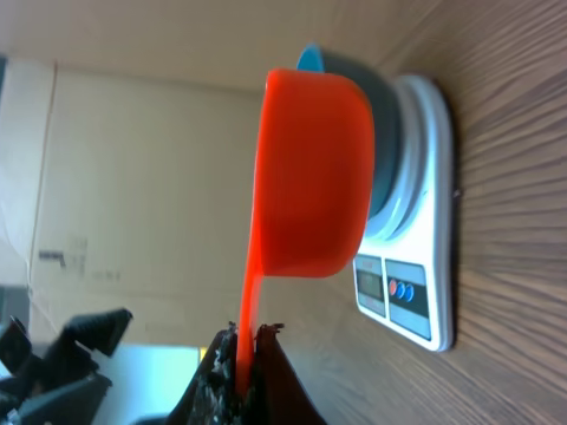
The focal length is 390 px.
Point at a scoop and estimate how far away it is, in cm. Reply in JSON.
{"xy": [314, 146], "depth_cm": 8.8}
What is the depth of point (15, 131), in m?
1.093
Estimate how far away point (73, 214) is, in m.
1.126
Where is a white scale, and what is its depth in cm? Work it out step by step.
Pixel: (402, 263)
Edges: (403, 77), (403, 335)
Apparent size = 335 - 77 = 258 px
Actual size ~ 21.2 cm
Distance from the camera = focal length * actual size / apparent size = 390 * 21.2 / 258 = 32.0 cm
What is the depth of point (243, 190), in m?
1.147
